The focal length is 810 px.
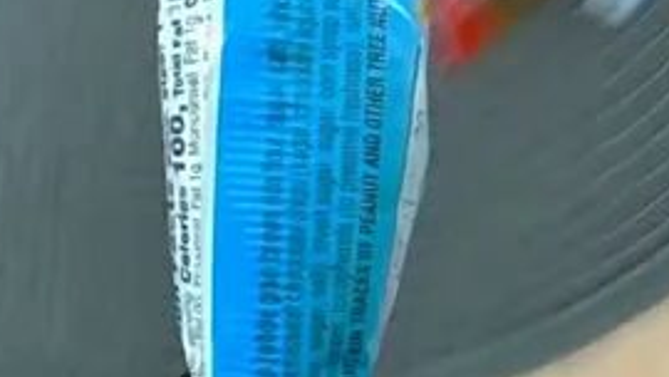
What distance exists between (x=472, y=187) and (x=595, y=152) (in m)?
0.029

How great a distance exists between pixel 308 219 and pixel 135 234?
0.094 m

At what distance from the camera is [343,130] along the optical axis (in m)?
0.084

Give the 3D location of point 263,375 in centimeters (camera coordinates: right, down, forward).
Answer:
(-0.7, 1.9, 8.2)

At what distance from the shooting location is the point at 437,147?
7.14 inches

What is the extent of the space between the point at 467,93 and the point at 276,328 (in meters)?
0.112

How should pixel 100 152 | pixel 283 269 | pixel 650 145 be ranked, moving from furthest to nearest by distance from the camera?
pixel 650 145, pixel 100 152, pixel 283 269

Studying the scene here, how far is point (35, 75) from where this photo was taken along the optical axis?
166mm

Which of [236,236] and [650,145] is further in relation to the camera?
[650,145]

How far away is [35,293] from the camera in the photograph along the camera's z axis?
0.163 m

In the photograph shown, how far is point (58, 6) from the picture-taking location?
0.167 m

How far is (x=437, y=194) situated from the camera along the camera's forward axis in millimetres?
181

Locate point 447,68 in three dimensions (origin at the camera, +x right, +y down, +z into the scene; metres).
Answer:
(0.023, -0.025, 0.182)

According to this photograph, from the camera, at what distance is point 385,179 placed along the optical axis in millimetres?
86

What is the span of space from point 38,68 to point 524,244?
11.2 cm

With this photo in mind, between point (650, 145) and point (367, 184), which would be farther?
point (650, 145)

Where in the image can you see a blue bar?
[291,199]

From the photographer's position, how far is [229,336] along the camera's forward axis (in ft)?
0.270
